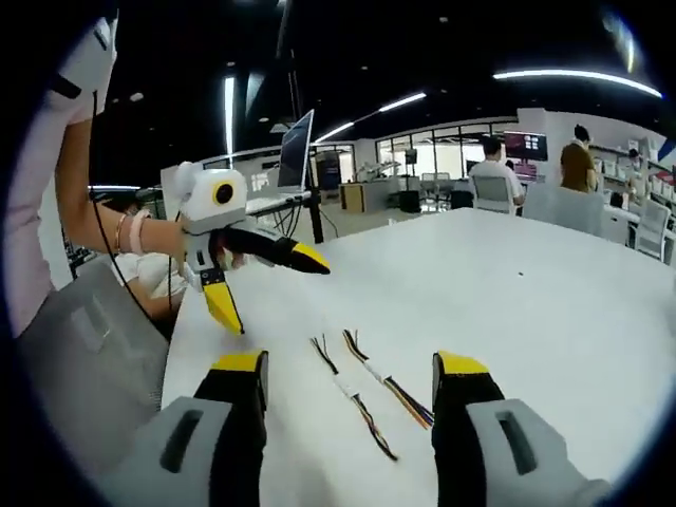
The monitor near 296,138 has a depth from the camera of 0.65 meters.
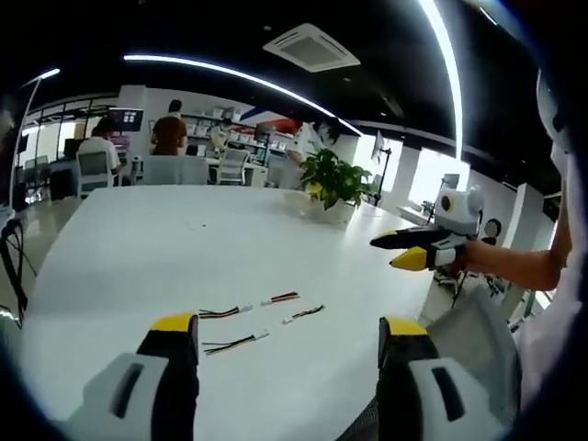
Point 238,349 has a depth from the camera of 0.23 meters.
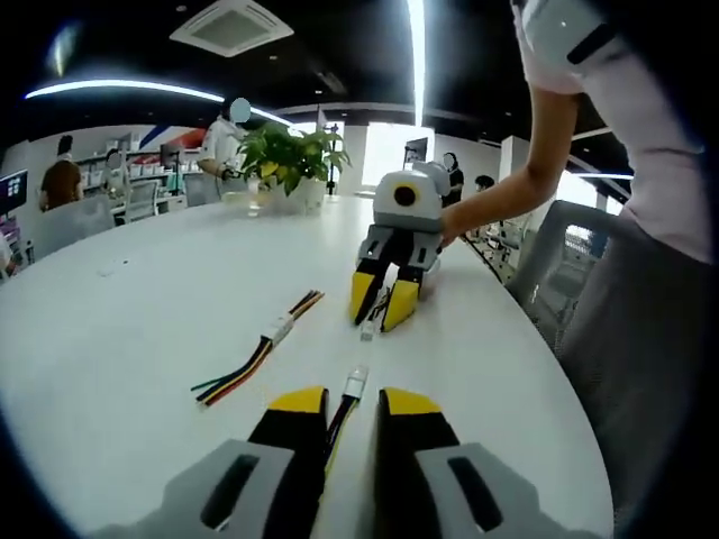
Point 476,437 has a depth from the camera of 0.10 meters.
